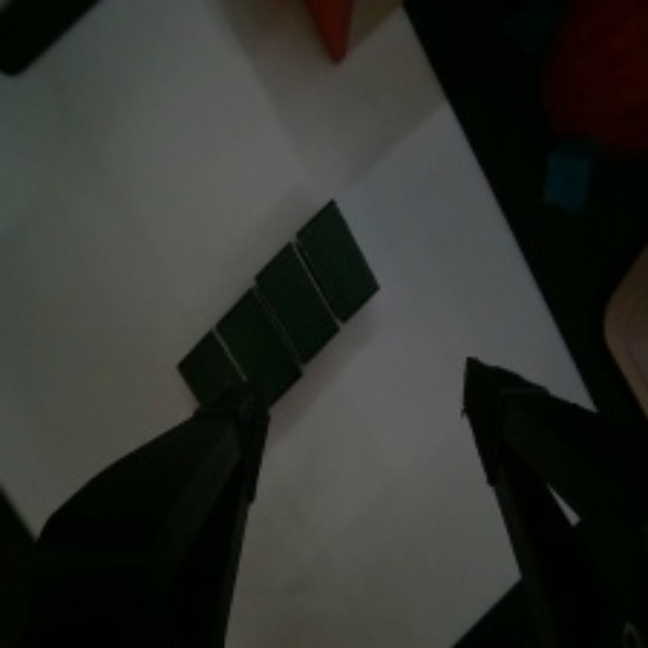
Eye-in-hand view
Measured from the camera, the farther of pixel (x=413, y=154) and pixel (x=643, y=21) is pixel (x=413, y=154).
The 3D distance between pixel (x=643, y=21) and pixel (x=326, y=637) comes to 27.1 cm.
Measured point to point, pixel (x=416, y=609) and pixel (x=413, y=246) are 16.0 cm apart.
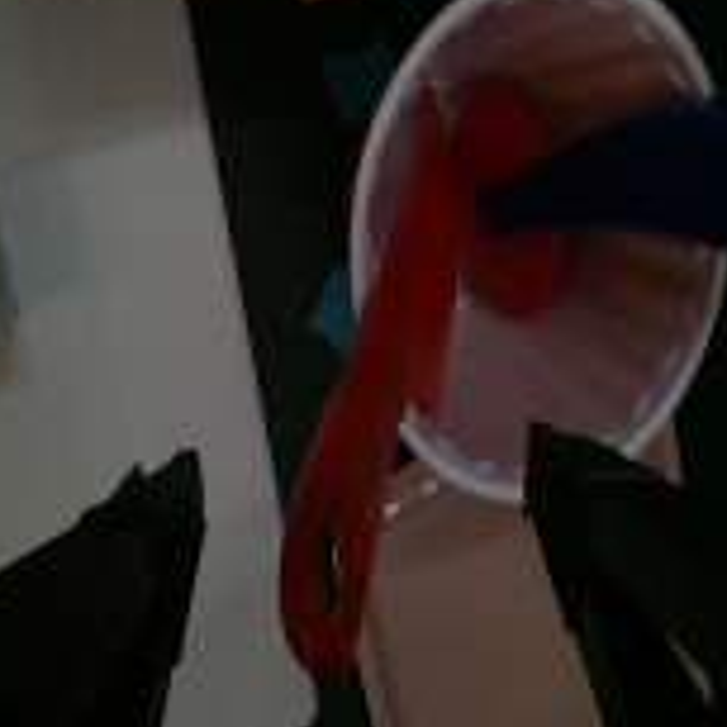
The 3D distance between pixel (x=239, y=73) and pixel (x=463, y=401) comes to 12.5 cm.
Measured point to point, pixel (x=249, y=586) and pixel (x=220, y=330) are 8.4 cm apart.
